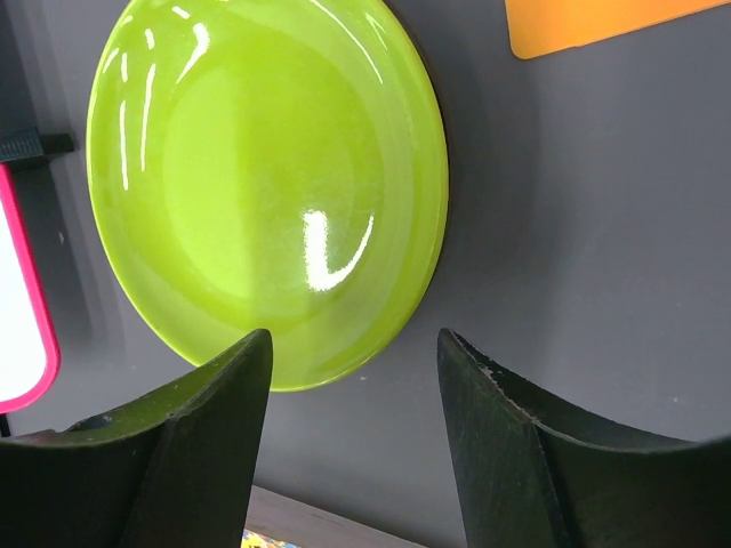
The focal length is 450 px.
1. Measure the gap from the fingertips to the lime green plate at (x=267, y=148). I need it in cm. Digits only.
7.8
2. Which way should I jog the tool to line it up with the orange plate at (x=544, y=25), left or right?
right
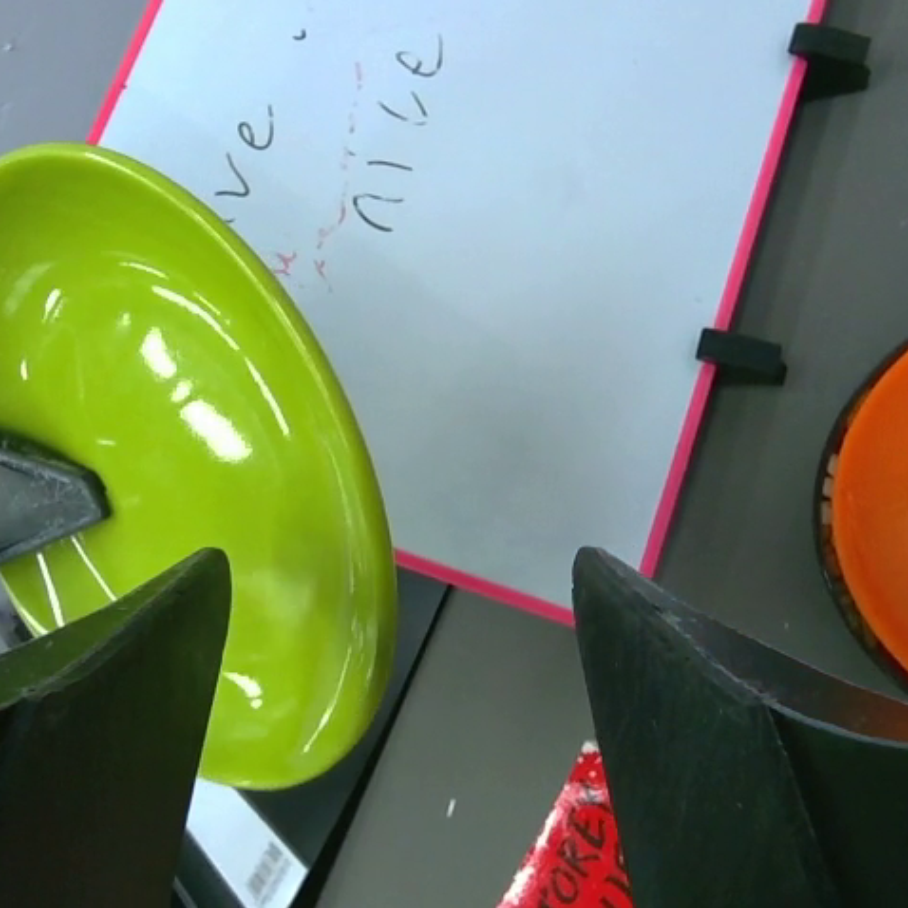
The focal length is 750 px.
3. Measure the gap from the fingertips to the whiteboard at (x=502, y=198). I need it in cm. Digits only.
22.1
4. Which way should I jog the tool to line it up with the lime plate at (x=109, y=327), left or right?
left
